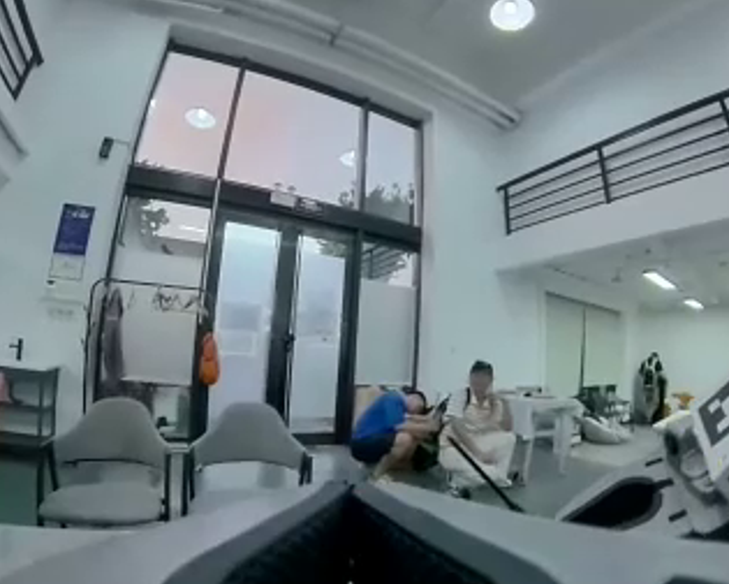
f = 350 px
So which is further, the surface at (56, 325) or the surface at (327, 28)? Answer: The surface at (327, 28)
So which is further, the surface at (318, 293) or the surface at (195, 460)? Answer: The surface at (318, 293)
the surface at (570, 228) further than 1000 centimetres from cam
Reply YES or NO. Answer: NO
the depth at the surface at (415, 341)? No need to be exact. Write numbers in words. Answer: Four hundred fifty-six centimetres
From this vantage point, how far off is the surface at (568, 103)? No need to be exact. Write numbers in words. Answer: Four hundred forty-one centimetres
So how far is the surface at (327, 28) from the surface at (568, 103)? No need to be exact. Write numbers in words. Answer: Three hundred forty-six centimetres
